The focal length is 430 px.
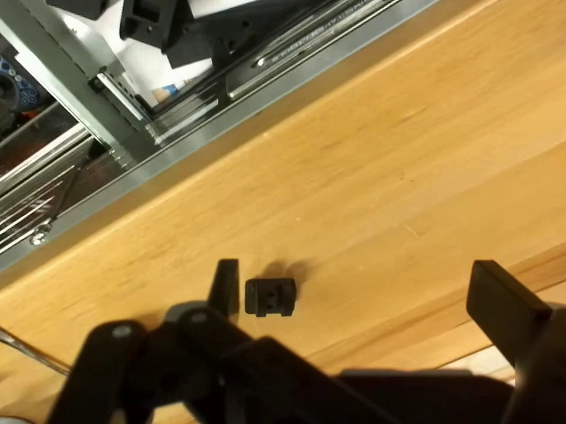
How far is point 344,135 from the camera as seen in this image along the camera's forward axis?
0.898 ft

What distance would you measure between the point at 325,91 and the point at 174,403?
20.1 cm

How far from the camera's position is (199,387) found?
0.12 metres

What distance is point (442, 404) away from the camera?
0.09m

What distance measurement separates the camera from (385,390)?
0.298 feet

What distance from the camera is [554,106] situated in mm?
278

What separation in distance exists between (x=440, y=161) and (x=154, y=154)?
0.722ft

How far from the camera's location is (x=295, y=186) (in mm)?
292

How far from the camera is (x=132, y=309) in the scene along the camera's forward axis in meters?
0.34

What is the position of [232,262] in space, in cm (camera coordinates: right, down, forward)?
(-1.7, 1.7, 14.9)

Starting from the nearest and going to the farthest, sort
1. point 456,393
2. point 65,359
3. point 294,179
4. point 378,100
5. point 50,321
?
1. point 456,393
2. point 378,100
3. point 294,179
4. point 50,321
5. point 65,359

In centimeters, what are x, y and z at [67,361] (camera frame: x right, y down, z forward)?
(-18.8, 13.1, 37.2)

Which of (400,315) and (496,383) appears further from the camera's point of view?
(400,315)

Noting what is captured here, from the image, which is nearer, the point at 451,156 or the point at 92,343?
the point at 92,343

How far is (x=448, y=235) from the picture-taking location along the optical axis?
0.33 metres

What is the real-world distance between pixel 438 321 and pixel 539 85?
217 millimetres

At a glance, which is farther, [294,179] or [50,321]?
[50,321]

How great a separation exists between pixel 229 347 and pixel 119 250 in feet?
0.77

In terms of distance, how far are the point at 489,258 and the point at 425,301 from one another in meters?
0.06

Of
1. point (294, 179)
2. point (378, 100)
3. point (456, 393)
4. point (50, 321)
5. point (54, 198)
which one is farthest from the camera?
point (54, 198)

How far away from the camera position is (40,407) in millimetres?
407

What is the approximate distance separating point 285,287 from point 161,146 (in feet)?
0.51

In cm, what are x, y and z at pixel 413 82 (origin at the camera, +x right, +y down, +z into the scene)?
(7.7, -7.7, 25.9)
